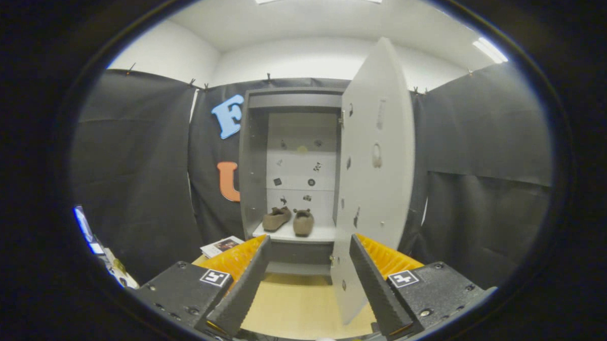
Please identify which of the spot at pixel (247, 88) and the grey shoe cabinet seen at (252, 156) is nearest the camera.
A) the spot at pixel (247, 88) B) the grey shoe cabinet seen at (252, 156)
B
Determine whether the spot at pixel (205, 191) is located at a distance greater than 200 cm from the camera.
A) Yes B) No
B
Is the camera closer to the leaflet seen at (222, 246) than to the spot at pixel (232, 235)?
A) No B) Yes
B
